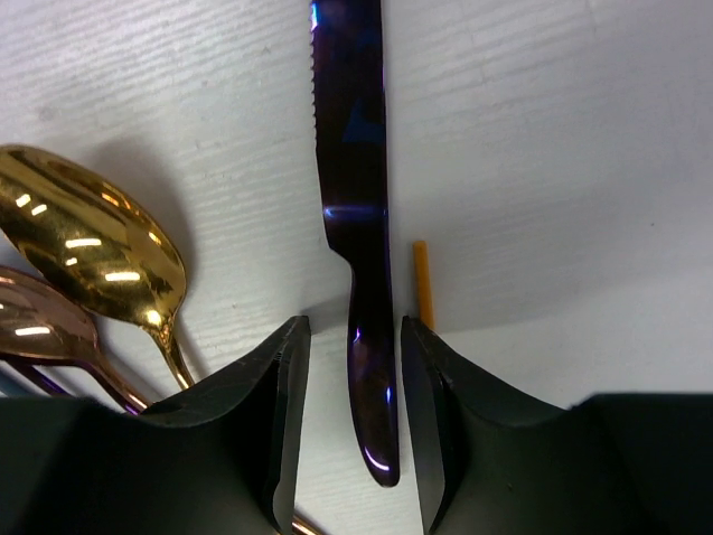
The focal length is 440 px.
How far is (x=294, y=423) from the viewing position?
4.60 inches

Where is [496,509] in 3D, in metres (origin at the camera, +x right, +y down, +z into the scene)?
(0.018, 0.031, 0.056)

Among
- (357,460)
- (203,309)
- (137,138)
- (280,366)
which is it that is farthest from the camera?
(357,460)

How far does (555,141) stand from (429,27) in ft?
0.153

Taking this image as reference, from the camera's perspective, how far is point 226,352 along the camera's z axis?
15.3 centimetres

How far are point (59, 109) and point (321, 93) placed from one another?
0.245 ft

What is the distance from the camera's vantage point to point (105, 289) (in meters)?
0.126

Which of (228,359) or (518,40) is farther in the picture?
(228,359)

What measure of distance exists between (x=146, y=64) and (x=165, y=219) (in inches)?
1.73

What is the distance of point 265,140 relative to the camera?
12.5 cm

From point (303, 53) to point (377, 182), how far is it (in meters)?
0.039

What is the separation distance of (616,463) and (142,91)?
13.3cm

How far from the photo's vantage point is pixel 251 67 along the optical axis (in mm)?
117

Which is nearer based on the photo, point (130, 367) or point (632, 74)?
point (632, 74)

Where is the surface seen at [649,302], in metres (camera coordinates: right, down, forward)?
(0.095, 0.011, 0.142)

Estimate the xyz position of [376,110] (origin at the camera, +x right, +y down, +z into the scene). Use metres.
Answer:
(0.005, -0.042, 0.118)

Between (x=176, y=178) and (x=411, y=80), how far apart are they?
0.073m

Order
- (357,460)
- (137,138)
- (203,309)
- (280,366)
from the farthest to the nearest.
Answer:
(357,460) > (203,309) > (137,138) > (280,366)

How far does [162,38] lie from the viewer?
4.51 inches

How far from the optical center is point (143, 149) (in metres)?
0.126

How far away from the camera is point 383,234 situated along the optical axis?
13.1cm

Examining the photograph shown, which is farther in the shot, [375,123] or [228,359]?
[228,359]

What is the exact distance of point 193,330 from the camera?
0.492ft
